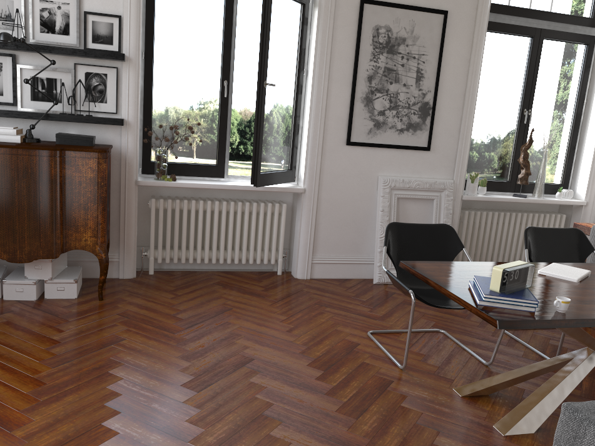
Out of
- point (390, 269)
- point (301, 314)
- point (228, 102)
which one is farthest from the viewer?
point (390, 269)

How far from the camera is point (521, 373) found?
3.32 meters

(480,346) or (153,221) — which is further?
(153,221)

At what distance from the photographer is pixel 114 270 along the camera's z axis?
16.4 ft

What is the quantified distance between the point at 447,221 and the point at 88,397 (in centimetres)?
391

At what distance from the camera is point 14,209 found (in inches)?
159

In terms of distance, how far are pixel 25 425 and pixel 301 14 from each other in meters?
4.07

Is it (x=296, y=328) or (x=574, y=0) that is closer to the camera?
(x=296, y=328)

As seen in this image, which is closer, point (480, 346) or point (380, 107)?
point (480, 346)

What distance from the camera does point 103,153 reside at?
13.8 feet

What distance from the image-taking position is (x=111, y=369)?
329cm

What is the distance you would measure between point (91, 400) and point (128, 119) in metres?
2.61

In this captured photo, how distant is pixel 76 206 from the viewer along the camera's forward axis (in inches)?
166

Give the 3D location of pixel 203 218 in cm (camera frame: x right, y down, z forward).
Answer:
(-94, -4, 552)

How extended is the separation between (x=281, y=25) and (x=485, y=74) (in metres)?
2.35

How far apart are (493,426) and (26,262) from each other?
11.2 feet

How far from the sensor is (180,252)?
210 inches

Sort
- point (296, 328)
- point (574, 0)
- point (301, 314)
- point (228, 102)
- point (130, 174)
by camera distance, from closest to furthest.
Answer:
point (296, 328)
point (301, 314)
point (130, 174)
point (228, 102)
point (574, 0)

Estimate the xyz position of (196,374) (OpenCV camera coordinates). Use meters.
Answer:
(-0.61, 0.91, 3.32)

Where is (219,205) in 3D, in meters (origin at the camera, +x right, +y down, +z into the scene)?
(-0.75, -0.17, 5.32)

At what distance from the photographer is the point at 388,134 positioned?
5417 millimetres

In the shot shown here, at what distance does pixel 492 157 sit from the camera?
6108 mm

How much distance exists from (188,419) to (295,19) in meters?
3.68
